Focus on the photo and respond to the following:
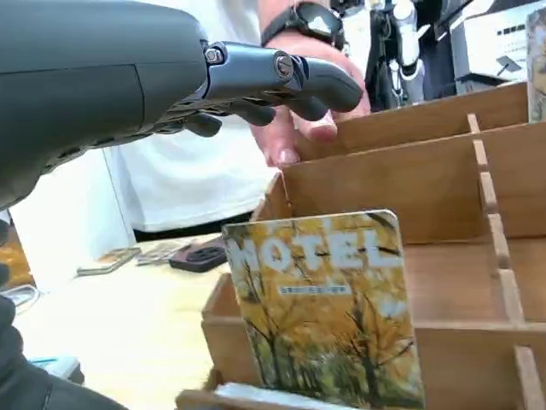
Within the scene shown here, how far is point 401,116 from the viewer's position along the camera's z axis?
0.226 meters

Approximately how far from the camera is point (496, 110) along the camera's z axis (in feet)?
0.703

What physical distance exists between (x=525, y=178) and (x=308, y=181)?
0.111 metres

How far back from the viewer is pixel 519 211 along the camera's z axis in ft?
0.655

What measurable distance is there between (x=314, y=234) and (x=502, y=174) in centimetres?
13.8

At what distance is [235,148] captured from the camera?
1.974ft

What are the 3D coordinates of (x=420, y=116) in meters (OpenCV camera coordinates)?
(0.087, -0.052, 0.224)

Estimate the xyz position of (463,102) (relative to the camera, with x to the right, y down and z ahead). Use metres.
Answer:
(0.109, -0.059, 0.217)

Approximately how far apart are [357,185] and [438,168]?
1.70 inches

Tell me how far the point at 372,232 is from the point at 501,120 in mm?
160

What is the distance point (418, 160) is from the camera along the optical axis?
0.202 meters

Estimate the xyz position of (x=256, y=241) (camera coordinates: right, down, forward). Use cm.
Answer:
(-0.5, 1.1, 11.7)

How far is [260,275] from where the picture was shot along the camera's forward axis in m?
0.119

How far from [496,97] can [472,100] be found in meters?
0.012

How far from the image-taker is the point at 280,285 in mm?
118

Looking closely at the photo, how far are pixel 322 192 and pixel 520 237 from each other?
4.26 inches

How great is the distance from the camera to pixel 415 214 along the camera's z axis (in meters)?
0.212

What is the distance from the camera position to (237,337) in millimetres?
132
